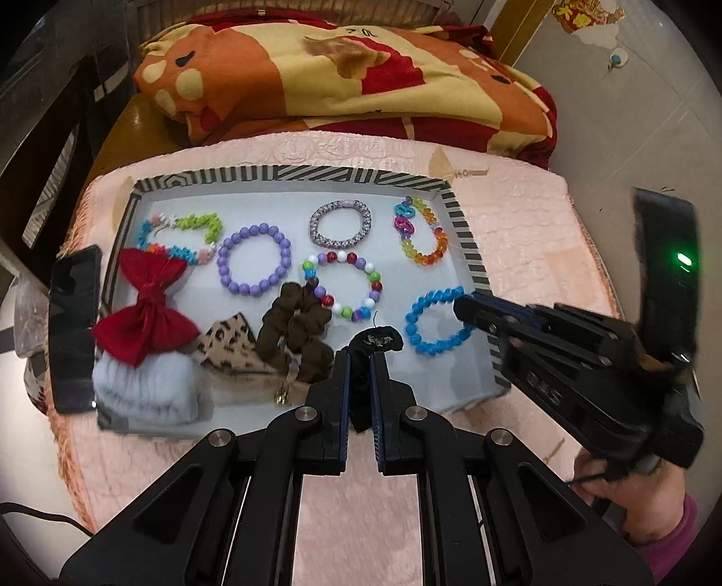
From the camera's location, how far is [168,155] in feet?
0.733

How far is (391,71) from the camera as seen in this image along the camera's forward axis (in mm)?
251

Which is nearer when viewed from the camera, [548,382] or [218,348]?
[548,382]

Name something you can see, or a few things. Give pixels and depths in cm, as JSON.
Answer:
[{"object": "black scrunchie", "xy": [375, 343], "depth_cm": 12.6}, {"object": "red bow", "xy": [147, 307], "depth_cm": 16.3}, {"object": "brown scrunchie", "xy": [293, 329], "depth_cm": 19.3}]

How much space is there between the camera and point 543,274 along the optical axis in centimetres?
31.8

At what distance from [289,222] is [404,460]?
22.6cm

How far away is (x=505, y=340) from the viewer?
12.2cm

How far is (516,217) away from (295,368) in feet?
1.166

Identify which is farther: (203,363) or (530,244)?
(530,244)

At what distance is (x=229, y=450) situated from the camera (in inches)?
2.41

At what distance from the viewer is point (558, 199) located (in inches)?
15.48

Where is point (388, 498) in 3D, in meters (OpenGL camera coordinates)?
(0.025, -0.164, -0.180)

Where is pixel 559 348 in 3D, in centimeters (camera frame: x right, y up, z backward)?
(9.7, -2.6, -10.6)

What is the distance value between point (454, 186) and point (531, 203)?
0.513 ft

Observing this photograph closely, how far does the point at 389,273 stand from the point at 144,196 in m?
0.259

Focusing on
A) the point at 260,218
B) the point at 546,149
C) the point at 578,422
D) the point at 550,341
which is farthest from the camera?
the point at 546,149

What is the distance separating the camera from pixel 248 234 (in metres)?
0.229

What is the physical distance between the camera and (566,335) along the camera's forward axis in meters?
0.133
